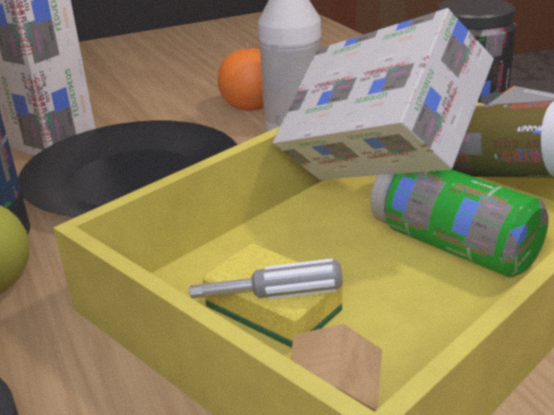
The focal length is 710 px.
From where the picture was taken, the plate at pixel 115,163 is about 78.2 cm away.
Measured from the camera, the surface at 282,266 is 50.2 cm away.
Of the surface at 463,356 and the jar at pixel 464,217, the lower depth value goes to the surface at 463,356.
